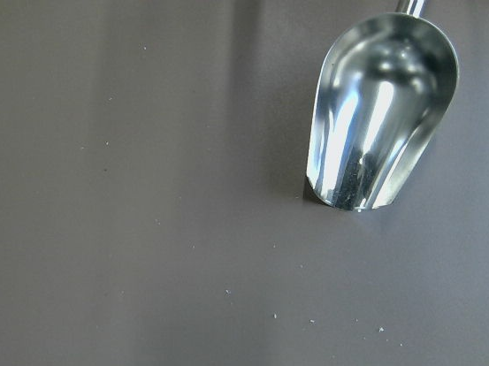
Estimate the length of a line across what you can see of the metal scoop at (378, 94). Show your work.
True size ~ 14.7 cm
Edge pixels: (321, 199), (421, 19)
Apparent size = sqrt((421 - 321)**2 + (199 - 19)**2) = 206 px
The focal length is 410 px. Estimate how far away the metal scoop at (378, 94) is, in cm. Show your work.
Depth = focal length * true size / apparent size = 410 * 14.7 / 206 = 29.3 cm
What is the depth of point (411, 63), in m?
0.310
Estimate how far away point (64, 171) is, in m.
0.370
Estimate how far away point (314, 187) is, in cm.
31.8
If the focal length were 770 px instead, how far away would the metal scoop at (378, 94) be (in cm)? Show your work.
Depth = focal length * true size / apparent size = 770 * 14.7 / 206 = 54.9 cm
